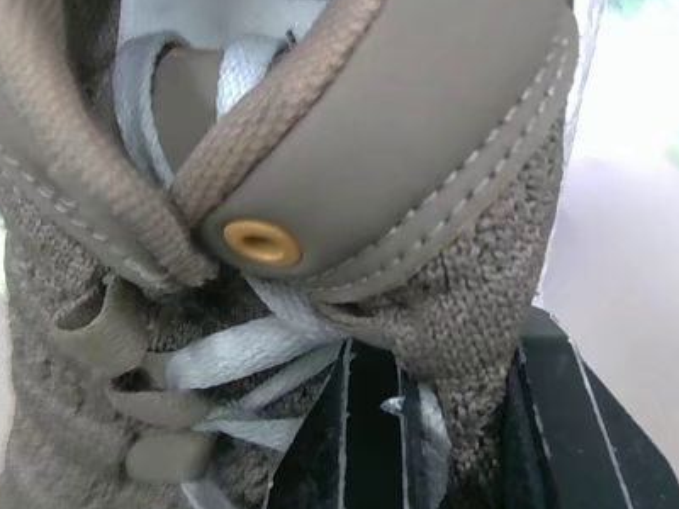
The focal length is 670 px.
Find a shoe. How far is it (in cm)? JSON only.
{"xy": [355, 90], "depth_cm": 5.6}
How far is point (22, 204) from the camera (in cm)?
7.0
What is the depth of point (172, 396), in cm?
8.2
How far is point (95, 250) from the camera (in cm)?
6.6
